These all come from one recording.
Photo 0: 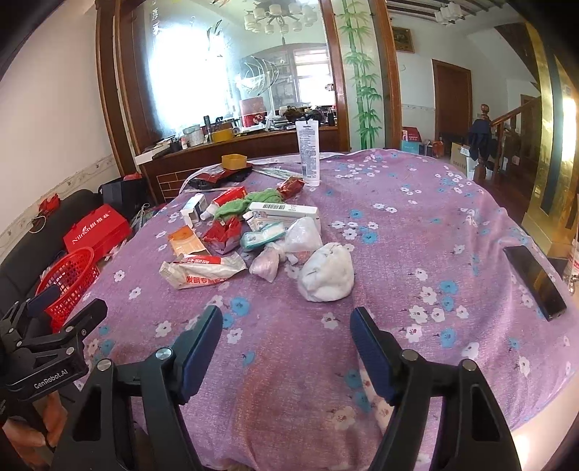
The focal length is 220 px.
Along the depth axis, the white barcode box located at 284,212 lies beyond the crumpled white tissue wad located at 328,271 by 4in.
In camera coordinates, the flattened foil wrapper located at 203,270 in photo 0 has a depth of 10in.
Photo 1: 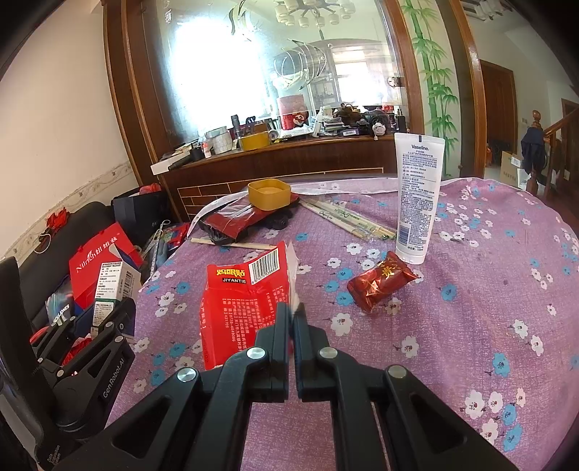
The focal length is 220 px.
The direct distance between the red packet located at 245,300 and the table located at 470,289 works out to 10in.
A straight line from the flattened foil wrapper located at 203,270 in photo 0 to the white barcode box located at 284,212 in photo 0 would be 6in long.
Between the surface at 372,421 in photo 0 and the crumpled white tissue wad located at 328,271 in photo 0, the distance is 6in.
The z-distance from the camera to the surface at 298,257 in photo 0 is 11in.
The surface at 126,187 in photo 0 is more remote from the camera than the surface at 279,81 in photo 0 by 5in.
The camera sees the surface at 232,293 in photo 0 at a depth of 10in.
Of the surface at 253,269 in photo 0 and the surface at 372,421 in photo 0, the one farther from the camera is the surface at 253,269 in photo 0.
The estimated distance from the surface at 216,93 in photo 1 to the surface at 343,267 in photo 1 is 41in.
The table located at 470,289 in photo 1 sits 8in from the camera.
